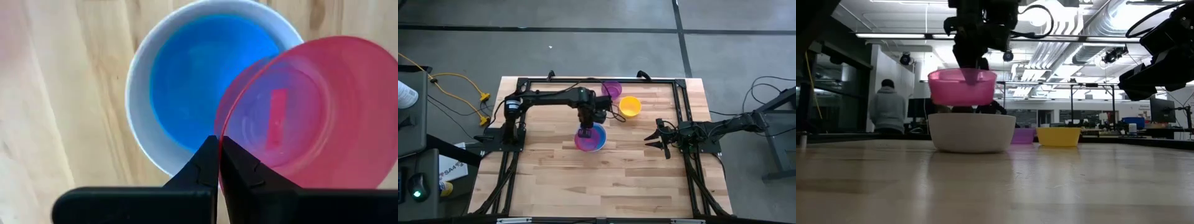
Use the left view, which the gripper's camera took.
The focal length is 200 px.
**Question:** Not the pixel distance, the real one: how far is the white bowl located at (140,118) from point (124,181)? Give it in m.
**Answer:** Approx. 0.107 m

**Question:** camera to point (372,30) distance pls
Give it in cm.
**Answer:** Approx. 22.7 cm

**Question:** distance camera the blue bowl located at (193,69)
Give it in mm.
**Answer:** Approx. 199 mm

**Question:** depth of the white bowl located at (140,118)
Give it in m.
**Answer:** Approx. 0.166 m

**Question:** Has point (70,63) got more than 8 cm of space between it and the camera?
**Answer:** Yes

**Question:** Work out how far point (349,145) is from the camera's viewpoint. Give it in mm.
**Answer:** Approx. 144 mm

